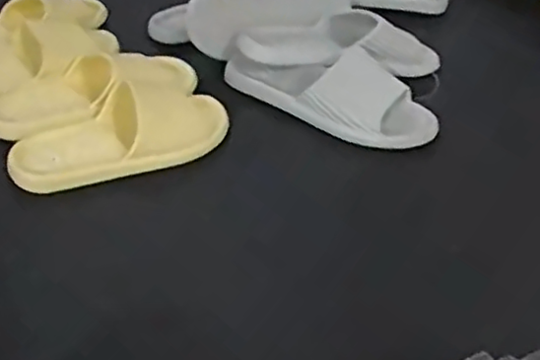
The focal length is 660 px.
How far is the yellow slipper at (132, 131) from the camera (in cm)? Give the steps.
Edges: (7, 155), (225, 108)
Real span across the line of sight ~ 24.5 cm
Apparent span = sqrt((225 - 7)**2 + (155 - 108)**2) = 223 px
Distance = focal length * real span / apparent span = 660 * 24.5 / 223 = 72.5 cm
